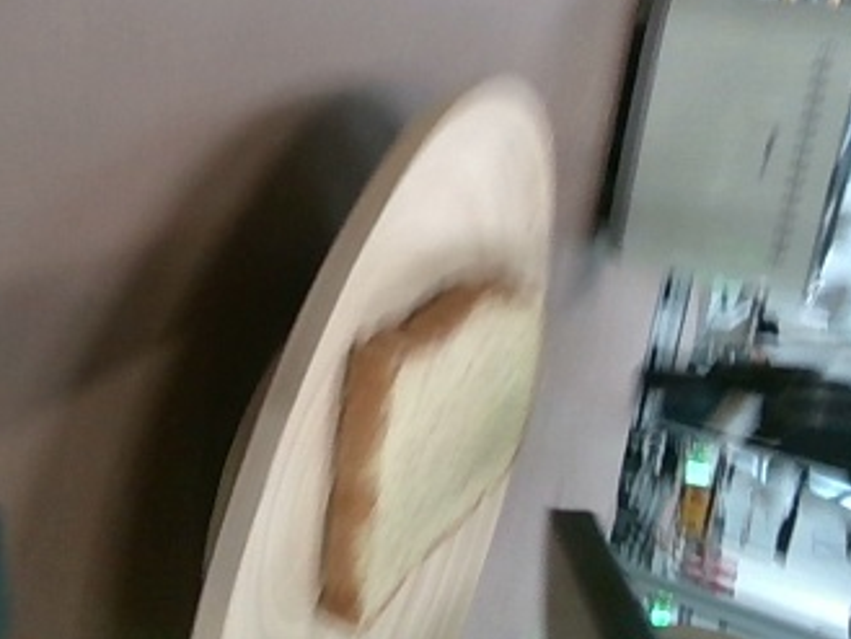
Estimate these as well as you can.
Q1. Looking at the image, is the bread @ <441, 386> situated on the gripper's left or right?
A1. right

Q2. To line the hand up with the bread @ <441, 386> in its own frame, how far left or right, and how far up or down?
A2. right by 0.049 meters, down by 0.027 meters

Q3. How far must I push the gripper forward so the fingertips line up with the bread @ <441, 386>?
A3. roughly 0.211 meters

